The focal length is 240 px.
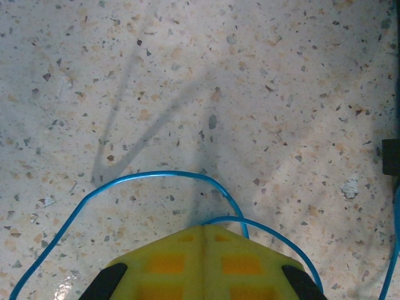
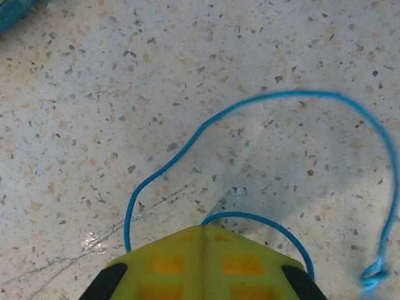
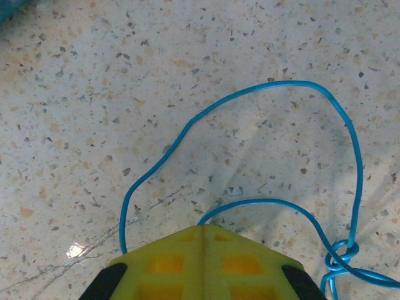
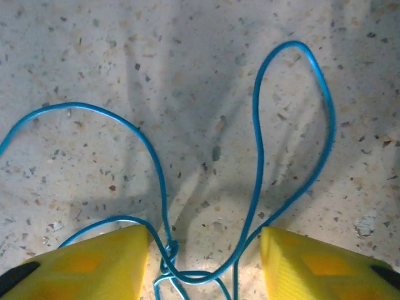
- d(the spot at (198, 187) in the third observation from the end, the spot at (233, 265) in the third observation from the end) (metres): 0.032
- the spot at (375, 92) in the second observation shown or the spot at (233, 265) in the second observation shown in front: spot at (233, 265) in the second observation shown
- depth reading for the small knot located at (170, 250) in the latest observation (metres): 0.094
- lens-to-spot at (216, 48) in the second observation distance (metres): 0.096
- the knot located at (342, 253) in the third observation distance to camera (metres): 0.094
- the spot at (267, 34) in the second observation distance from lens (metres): 0.095
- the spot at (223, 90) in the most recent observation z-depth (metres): 0.085
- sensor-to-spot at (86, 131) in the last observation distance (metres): 0.088
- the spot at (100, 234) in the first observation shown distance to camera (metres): 0.091
